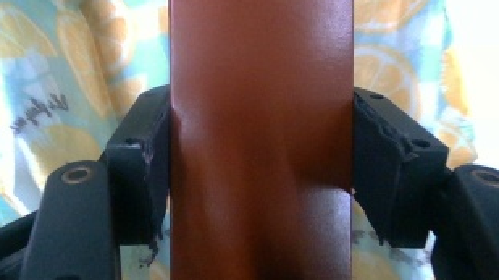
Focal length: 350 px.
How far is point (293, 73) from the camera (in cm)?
8.8
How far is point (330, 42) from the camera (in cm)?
8.9
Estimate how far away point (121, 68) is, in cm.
18.5
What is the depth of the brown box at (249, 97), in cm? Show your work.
Physical size ~ 4.5 cm
Edges: (171, 97), (351, 97)
Apparent size = 351 - 171 = 180 px
Distance = focal length * physical size / apparent size = 350 * 4.5 / 180 = 8.8 cm
